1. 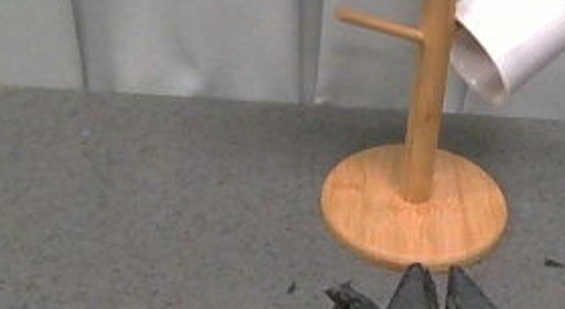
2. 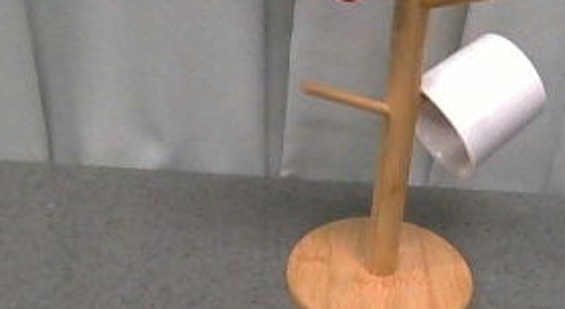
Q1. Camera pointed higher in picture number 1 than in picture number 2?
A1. no

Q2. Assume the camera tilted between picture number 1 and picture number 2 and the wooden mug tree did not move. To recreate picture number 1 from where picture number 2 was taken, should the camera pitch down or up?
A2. down

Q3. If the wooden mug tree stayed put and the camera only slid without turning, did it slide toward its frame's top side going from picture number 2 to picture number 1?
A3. no

